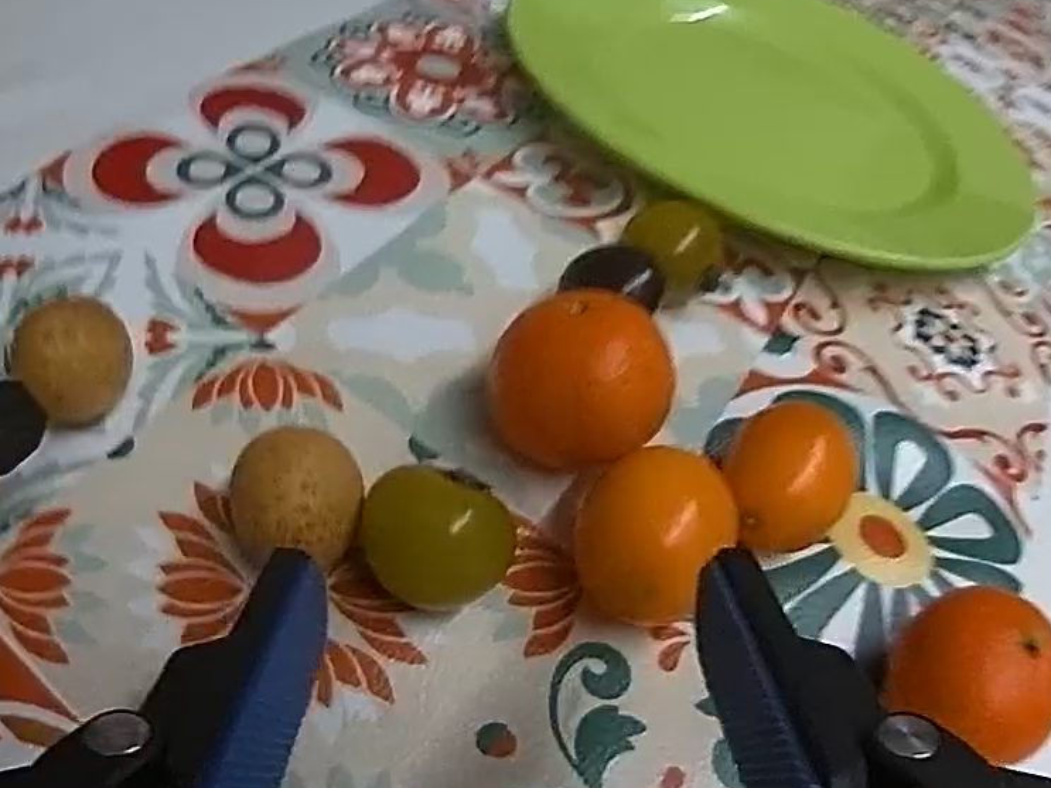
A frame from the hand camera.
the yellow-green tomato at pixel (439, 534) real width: 2.8 centimetres.
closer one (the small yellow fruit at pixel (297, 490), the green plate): The small yellow fruit.
